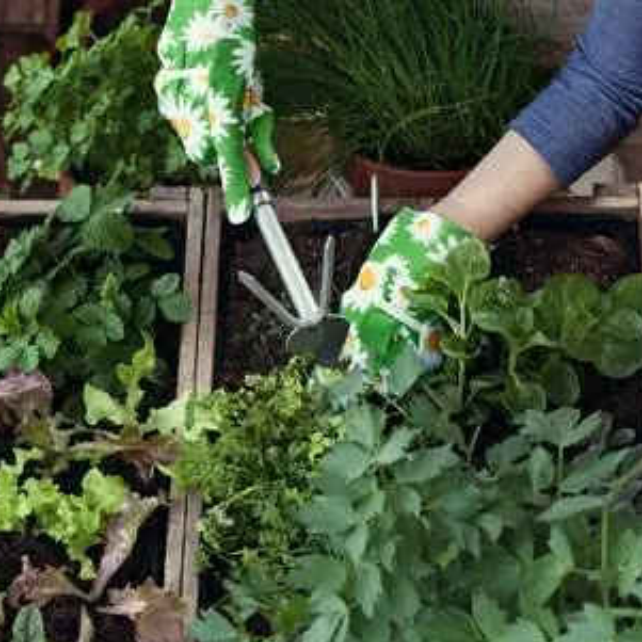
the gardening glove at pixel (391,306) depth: 2.14 metres.
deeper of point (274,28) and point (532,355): Point (274,28).
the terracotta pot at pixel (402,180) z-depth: 2.45 metres.
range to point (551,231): 2.32 metres.
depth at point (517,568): 1.88 metres.
